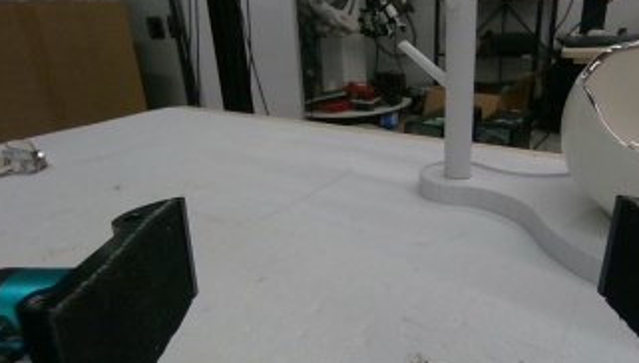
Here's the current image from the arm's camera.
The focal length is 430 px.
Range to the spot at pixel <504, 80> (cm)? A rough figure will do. 274 centimetres
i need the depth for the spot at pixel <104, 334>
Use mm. 63 millimetres
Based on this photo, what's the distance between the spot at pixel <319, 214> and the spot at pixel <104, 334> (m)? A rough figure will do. 0.25 metres
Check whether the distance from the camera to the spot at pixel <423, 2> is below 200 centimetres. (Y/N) N
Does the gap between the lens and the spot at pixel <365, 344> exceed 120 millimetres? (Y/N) Y
